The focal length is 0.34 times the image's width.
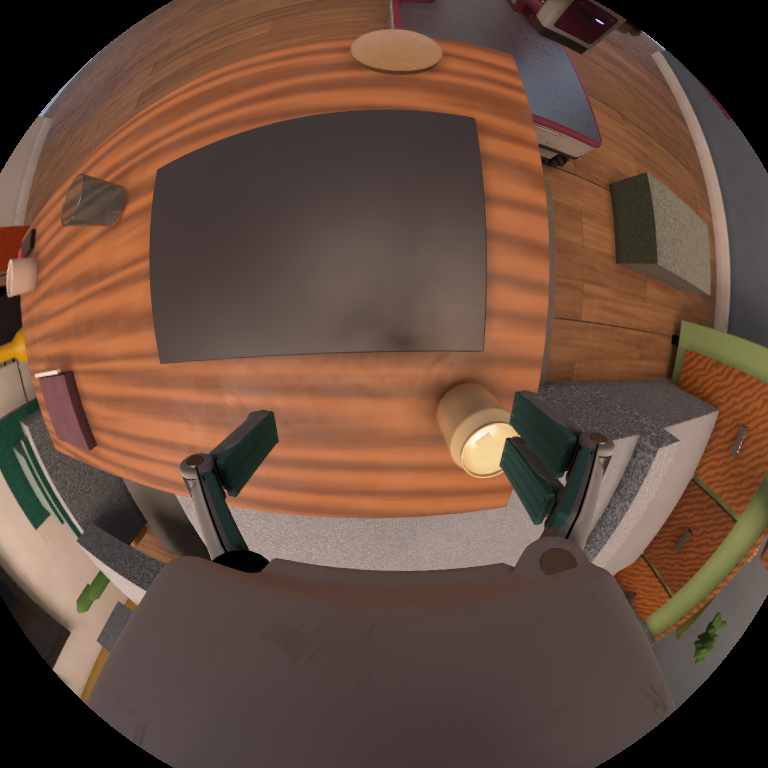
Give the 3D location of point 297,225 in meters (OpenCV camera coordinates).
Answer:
(-0.080, -0.147, 0.205)

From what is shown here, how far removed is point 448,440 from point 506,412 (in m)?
0.055

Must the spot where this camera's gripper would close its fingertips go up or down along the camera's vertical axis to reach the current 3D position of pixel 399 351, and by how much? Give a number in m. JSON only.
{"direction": "up", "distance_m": 0.054}

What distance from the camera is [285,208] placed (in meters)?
0.198

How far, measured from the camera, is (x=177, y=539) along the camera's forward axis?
103.7 cm

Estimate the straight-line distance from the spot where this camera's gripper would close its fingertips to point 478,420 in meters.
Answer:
0.100

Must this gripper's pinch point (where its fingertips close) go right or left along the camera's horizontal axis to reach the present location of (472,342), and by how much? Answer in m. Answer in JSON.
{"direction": "right", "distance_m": 0.082}

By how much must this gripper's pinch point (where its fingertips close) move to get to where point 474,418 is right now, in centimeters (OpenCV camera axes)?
(6.8, 0.4, 7.3)

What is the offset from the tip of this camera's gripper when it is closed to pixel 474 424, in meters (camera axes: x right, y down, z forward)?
(0.068, 0.009, 0.070)

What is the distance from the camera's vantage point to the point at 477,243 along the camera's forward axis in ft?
0.696

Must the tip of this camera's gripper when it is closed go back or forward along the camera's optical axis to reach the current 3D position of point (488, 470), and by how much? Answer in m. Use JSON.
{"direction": "forward", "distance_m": 0.081}

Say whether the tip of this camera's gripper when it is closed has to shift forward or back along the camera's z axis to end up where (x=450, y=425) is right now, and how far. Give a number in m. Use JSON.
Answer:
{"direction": "forward", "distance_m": 0.094}

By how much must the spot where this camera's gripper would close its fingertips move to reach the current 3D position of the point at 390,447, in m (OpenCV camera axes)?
(0.004, 0.050, 0.172)

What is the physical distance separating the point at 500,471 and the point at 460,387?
9.2 centimetres

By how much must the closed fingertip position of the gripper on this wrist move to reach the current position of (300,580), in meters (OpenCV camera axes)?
(-0.018, 0.009, -0.095)

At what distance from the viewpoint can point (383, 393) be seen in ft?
0.910

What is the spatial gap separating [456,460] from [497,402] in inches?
2.47

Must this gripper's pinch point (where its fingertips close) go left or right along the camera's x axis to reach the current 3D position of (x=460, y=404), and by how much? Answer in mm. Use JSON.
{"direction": "right", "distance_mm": 64}

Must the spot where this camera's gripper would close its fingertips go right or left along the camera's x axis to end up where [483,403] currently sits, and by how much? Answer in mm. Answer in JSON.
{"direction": "right", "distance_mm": 81}

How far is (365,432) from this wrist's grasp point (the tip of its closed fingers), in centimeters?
16.9
